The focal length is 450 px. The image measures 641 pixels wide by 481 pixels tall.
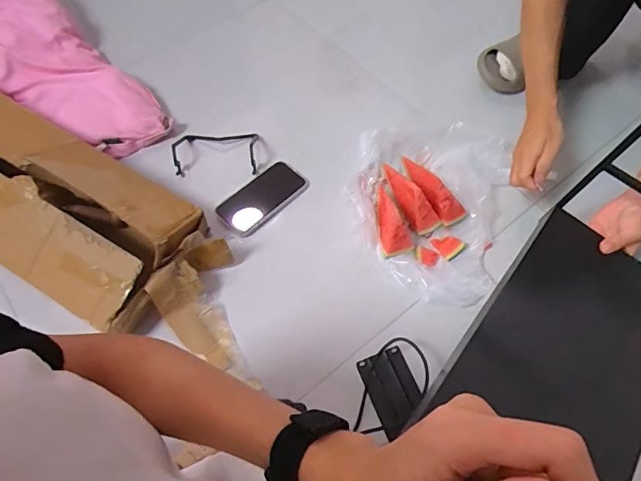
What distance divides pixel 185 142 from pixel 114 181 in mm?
165

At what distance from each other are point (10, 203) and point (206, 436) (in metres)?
0.583

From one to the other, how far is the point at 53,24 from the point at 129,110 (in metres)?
0.358

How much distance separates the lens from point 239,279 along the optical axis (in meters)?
0.771

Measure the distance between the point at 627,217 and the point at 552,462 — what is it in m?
0.623

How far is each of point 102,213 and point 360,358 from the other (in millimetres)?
471

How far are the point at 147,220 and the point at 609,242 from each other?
679mm

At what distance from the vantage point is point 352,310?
0.733 meters

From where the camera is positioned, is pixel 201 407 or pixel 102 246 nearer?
pixel 201 407

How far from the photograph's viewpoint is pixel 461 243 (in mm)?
767

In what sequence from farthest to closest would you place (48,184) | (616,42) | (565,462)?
(616,42) > (48,184) > (565,462)

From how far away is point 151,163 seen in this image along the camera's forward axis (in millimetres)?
885

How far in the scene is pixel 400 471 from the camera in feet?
0.697

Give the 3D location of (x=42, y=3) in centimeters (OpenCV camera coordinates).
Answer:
(-64.1, -54.7, 104.0)

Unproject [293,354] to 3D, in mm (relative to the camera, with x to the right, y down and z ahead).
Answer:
(-44, 182, 718)

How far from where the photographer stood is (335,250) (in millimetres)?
771

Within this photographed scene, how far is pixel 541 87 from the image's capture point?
0.699 metres

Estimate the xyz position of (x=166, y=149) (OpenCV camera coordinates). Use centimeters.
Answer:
(-30.1, -17.9, 88.4)

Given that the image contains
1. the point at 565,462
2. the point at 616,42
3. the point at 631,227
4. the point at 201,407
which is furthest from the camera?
the point at 616,42

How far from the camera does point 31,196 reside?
0.695 m

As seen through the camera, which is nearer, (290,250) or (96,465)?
(96,465)

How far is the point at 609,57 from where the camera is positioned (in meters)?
1.066

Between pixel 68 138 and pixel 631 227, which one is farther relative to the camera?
pixel 68 138
